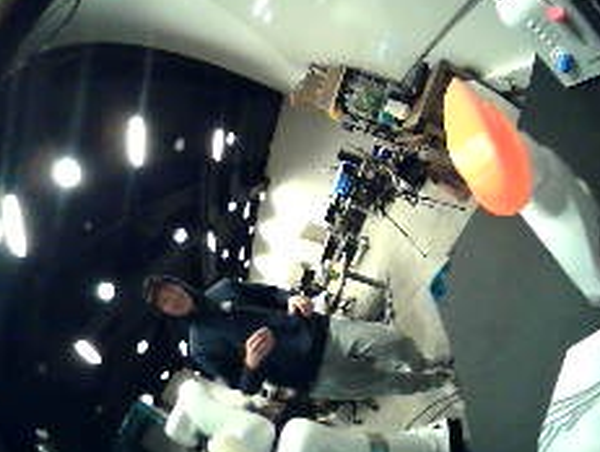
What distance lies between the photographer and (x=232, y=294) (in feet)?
2.886

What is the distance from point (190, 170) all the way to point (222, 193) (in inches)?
48.96

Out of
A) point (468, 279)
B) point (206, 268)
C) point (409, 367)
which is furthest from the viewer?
point (206, 268)

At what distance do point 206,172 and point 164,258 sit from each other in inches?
80.67

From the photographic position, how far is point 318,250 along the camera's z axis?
630.7 cm

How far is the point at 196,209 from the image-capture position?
4346mm

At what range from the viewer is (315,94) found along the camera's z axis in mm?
1818

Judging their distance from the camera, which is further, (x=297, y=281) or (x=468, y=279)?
(x=297, y=281)

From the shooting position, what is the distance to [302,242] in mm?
6620

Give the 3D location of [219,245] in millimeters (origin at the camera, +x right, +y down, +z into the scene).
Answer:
(-2390, 558, 5664)

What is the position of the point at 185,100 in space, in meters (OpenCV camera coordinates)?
(-2.161, -2.286, 2.986)

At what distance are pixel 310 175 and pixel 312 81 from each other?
13.779 ft

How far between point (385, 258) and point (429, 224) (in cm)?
115.6

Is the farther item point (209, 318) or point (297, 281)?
point (297, 281)

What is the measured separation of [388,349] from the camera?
2.379ft

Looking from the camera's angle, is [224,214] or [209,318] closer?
[209,318]

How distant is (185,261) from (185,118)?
3.156 meters

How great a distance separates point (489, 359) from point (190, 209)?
16.136 ft

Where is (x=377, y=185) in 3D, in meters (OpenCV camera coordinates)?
(1.593, -0.850, 3.824)

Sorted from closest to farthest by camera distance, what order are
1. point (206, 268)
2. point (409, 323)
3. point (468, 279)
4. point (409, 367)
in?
point (468, 279)
point (409, 367)
point (409, 323)
point (206, 268)

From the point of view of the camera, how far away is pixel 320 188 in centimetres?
594.2

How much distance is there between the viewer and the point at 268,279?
7404mm

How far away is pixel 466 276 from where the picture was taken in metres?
0.318
